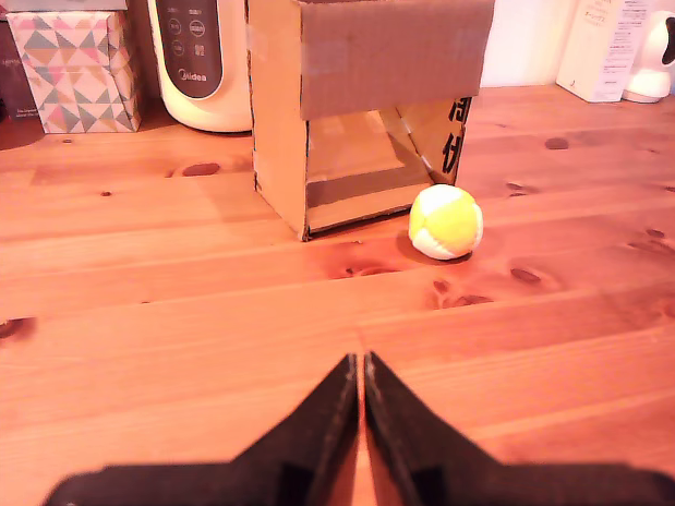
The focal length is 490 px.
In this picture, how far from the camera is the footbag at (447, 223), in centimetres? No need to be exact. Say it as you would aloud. thirty-seven centimetres
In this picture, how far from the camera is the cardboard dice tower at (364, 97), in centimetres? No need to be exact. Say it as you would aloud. thirty-six centimetres
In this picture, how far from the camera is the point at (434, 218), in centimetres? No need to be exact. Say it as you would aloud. thirty-seven centimetres
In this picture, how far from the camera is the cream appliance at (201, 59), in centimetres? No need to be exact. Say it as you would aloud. fifty centimetres
